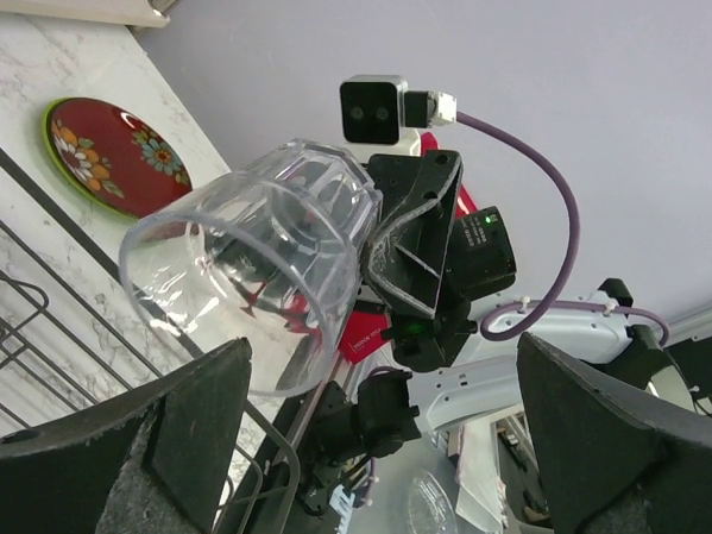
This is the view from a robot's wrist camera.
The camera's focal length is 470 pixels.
the dish rack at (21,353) sideways distance from gripper	11 inches left.
the dish rack approach depth from the fingertips	4 inches.
